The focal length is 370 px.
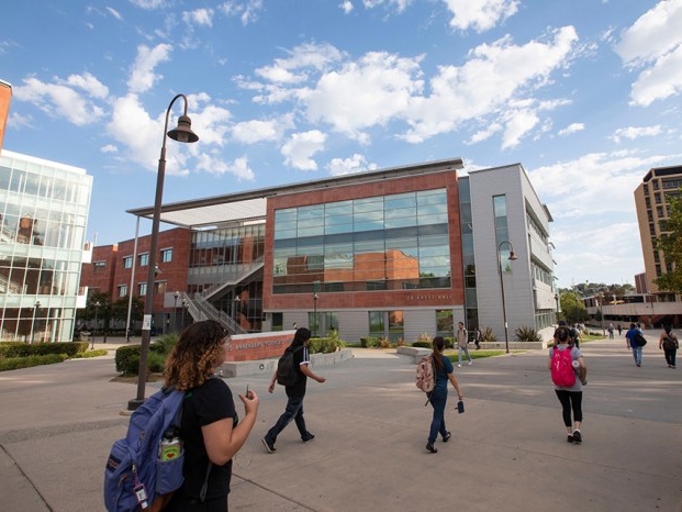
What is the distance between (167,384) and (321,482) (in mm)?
3143

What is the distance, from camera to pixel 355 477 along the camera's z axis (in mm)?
4680

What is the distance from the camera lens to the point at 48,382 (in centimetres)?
1403

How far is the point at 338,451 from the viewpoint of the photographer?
18.6 feet

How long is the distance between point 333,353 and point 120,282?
5155 cm

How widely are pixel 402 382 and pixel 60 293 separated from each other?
34.8 meters

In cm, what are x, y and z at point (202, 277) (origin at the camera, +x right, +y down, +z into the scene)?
(-1813, 282, 4961)

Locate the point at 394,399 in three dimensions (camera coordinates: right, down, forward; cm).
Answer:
(137, 361, 932)

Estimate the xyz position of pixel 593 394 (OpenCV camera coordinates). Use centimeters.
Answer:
(644, 354, 926)

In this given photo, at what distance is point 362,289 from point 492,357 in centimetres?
1658

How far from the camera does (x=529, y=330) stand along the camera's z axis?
27977 mm

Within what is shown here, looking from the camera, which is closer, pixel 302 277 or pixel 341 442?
pixel 341 442

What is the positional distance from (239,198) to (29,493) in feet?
122

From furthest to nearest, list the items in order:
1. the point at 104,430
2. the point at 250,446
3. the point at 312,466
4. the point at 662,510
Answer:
1. the point at 104,430
2. the point at 250,446
3. the point at 312,466
4. the point at 662,510

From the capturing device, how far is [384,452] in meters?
5.55

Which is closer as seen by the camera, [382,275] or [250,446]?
[250,446]

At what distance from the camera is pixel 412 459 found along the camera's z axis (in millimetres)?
5214

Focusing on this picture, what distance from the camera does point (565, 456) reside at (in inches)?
202

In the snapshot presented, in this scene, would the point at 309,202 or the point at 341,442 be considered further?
the point at 309,202

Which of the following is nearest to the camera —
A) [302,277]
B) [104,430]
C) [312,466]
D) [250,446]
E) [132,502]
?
[132,502]

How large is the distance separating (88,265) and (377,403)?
71.0 metres

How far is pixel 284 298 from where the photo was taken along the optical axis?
38.0 metres

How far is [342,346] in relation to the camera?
889 inches
